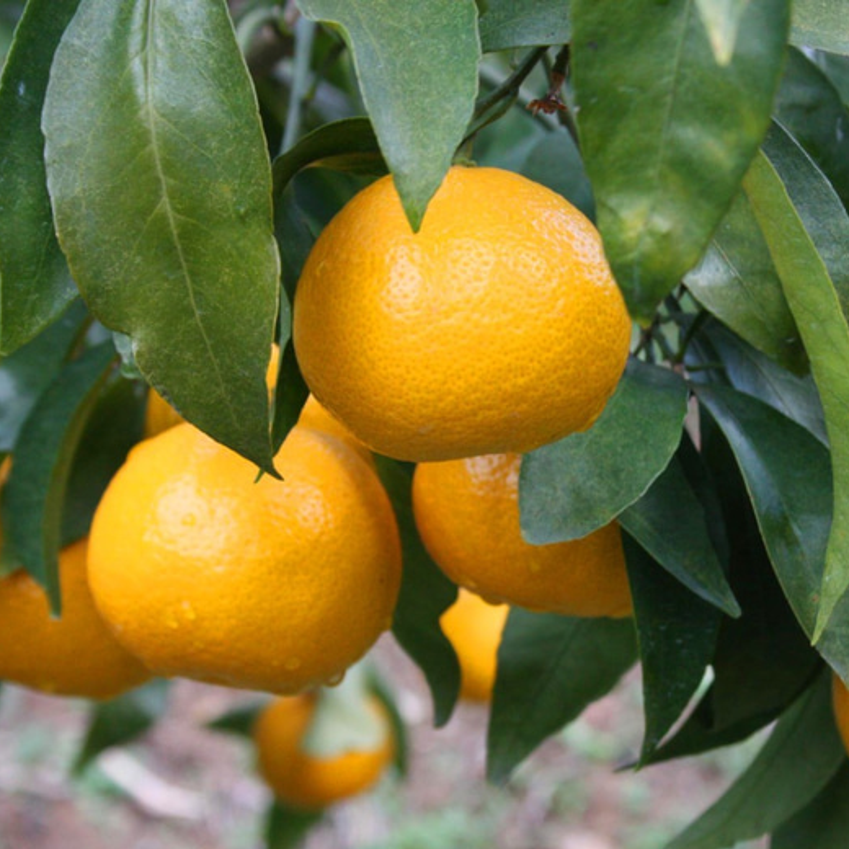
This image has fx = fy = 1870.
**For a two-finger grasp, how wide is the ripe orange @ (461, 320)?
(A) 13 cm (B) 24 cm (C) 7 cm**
C

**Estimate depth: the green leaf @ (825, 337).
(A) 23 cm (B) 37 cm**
B

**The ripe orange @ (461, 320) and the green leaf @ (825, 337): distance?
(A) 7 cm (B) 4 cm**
A

